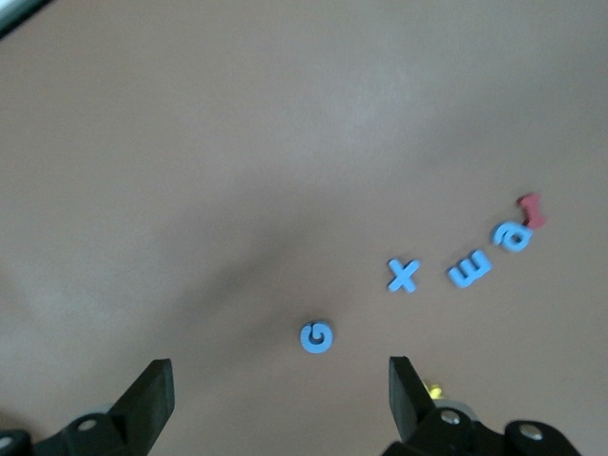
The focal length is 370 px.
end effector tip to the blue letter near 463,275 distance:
0.26 meters.
